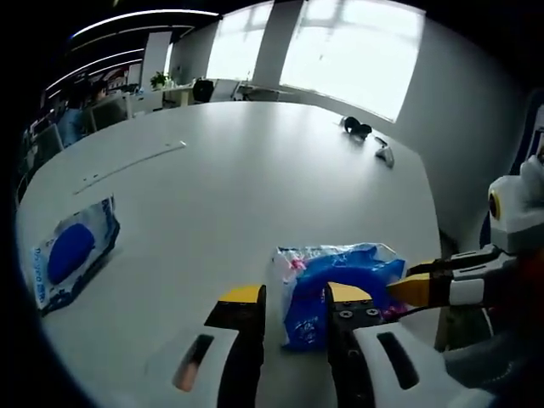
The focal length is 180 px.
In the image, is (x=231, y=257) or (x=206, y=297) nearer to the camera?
(x=206, y=297)

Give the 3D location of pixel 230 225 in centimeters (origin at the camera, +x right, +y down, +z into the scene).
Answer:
(-7.0, 1.9, 20.9)

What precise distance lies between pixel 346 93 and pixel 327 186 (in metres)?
2.166

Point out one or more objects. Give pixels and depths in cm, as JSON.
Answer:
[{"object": "blue plastic packet", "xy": [340, 277], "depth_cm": 14.8}, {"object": "white table", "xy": [237, 170], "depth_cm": 30.9}]

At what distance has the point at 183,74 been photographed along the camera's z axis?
3302 mm

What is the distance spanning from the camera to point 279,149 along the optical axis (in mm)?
424

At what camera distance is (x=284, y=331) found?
0.127 meters

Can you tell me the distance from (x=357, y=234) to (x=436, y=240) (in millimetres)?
220

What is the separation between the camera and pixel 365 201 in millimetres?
323

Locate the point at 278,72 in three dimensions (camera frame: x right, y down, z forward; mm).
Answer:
(-160, -2100, 2175)

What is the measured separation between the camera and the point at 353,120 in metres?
0.825

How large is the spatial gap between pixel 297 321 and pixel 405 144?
2.187 metres

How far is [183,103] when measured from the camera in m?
2.710

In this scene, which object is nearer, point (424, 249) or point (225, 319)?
point (225, 319)

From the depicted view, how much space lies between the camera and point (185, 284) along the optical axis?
0.452 feet

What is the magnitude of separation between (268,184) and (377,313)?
253 mm

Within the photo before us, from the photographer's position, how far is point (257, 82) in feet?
8.052

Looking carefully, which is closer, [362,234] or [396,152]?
[362,234]
